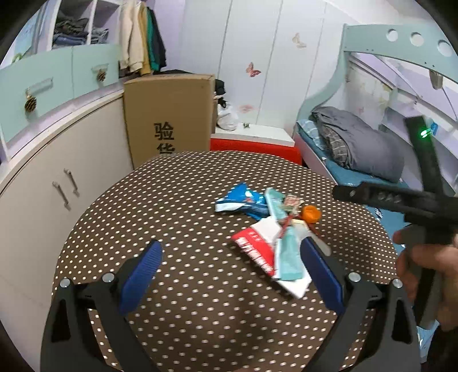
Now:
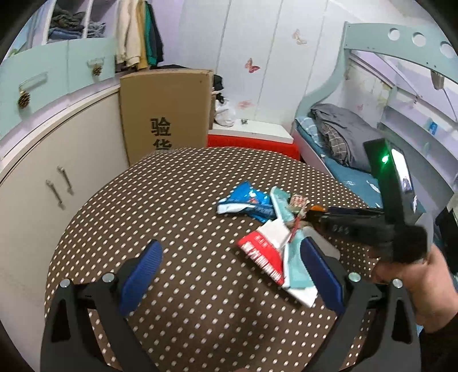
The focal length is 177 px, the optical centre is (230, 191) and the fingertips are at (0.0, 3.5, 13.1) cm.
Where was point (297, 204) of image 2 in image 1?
[290, 203]
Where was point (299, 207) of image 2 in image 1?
[292, 206]
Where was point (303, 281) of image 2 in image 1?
[294, 274]
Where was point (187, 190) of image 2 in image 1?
[188, 191]
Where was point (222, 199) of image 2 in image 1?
[220, 199]
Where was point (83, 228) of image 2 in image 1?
[86, 230]
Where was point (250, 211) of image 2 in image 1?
[245, 209]
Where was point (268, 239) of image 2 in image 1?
[262, 234]
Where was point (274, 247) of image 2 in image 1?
[266, 242]
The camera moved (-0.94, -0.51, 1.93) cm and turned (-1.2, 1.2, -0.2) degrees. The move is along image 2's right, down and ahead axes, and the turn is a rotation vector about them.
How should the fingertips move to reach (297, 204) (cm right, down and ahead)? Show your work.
In image 1: (290, 203)
Lens distortion: too large to triangulate
Estimated depth ≈ 23.7 cm
Right of the camera ≈ 9.6 cm
Down from the camera ≈ 1.9 cm
Offset = (right, down, depth) − fingertips = (9.6, 1.9, 23.7) − (0.0, 3.5, 13.1) = (9.6, -1.6, 10.6) cm
Between the fingers? no
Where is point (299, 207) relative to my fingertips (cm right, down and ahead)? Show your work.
In image 1: (292, 206)
Lens distortion: too large to triangulate
Estimated depth ≈ 22.3 cm
Right of the camera ≈ 9.4 cm
Down from the camera ≈ 2.2 cm
Offset = (right, down, depth) − fingertips = (9.4, 2.2, 22.3) − (0.0, 3.5, 13.1) = (9.4, -1.3, 9.2) cm
Between the fingers? no
